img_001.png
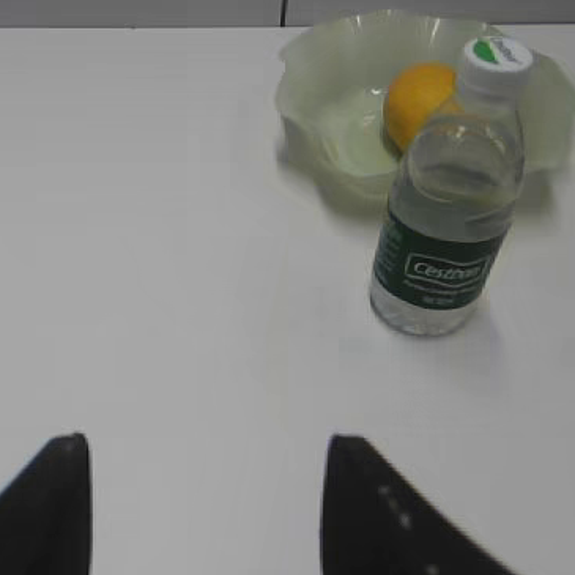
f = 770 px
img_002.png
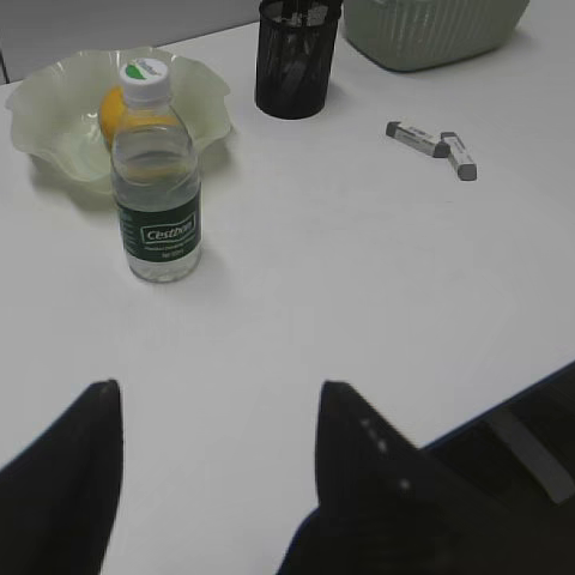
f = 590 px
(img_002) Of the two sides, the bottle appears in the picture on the left.
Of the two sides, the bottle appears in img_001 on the right.
